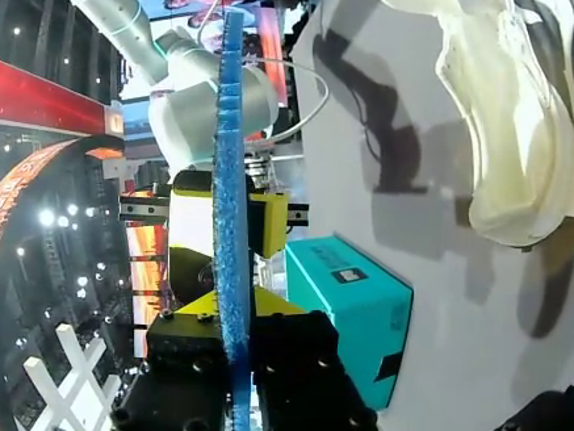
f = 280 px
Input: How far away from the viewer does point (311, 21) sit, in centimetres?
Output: Approximately 63.7 centimetres.
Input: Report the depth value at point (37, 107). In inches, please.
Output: It's 118.6 inches away.
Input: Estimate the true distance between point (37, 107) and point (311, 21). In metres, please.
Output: It's about 5.048 metres.
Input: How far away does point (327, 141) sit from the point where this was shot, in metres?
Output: I'd say 0.711 metres.
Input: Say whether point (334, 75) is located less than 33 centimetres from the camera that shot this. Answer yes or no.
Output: No.
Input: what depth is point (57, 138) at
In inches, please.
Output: Point (57, 138) sits about 153.4 inches away.
